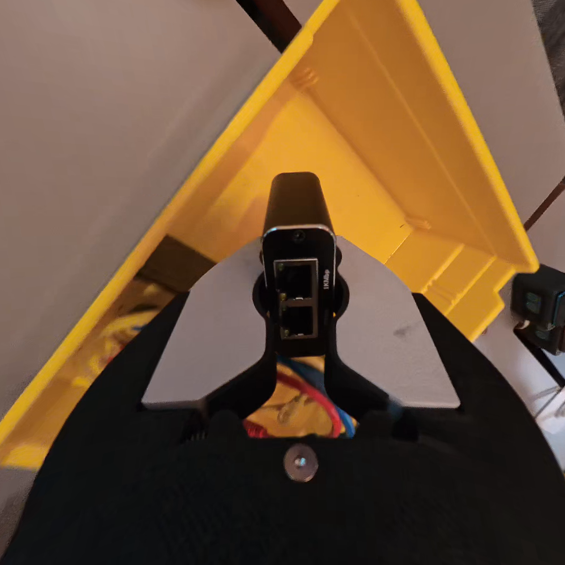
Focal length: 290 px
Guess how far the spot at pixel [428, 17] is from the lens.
188 mm

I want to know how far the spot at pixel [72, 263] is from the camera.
192 mm

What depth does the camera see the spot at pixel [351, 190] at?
230 mm

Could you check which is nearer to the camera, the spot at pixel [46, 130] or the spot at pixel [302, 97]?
the spot at pixel [46, 130]

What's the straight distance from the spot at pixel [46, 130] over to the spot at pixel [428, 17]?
256 mm

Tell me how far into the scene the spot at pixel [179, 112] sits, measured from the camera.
171 mm

